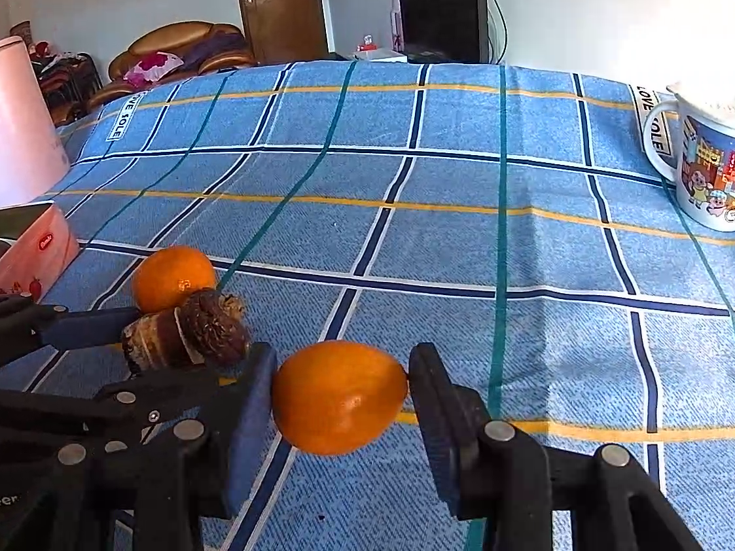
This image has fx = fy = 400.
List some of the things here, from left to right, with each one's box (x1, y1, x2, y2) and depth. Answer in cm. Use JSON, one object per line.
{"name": "brown leather sofa", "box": [52, 21, 257, 126], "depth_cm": 316.4}
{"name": "pink pillow", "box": [123, 51, 183, 90], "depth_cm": 297.3}

